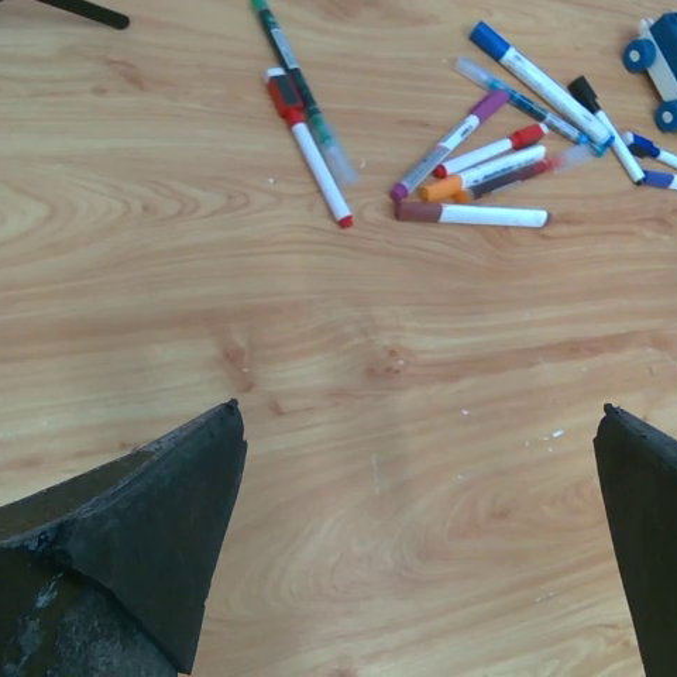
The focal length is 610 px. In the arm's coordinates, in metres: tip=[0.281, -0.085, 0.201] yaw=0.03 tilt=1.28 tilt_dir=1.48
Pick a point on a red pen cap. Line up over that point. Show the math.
Red pen cap: pixel (284, 92)
Where the gripper would land: (267, 499)
Offset right in the picture: about -0.020 m (as if seen from straight overhead; perspective puts the point's pixel right of the landing spot)
Offset up in the picture: about 0.242 m
Picture right, in the arm's axes = (cos(yaw), sin(yaw)) = (cos(0.03), sin(0.03)) = (1.000, 0.030)
Picture up, in the arm's axes = (-sin(yaw), cos(yaw)) = (-0.030, 1.000)
Move = offset right * picture right + offset up * picture up = -0.020 * (1.000, 0.030) + 0.242 * (-0.030, 1.000) = (-0.027, 0.241) m
Goal = tip + move = (0.281, -0.085) + (-0.027, 0.241) = (0.254, 0.156) m
Length of the move = sqrt((-0.027)^2 + 0.241^2) = 0.243 m
Lined up to begin with (within 0.02 m)? 0.243 >= 0.02, so no
